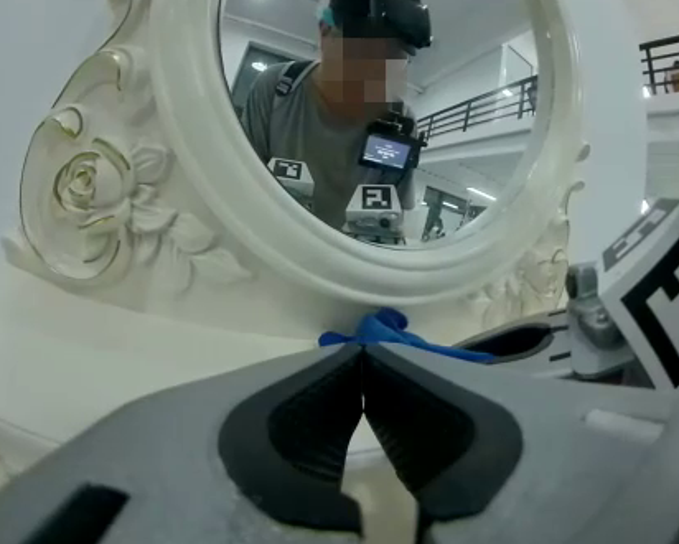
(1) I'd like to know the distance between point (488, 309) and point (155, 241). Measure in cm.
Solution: 38 centimetres.
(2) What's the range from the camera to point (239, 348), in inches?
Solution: 9 inches.
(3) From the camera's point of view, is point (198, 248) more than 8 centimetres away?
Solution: Yes.
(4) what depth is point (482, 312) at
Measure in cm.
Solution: 30 centimetres.
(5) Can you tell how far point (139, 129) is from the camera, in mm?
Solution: 150 millimetres.
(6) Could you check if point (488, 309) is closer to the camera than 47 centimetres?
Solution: Yes.
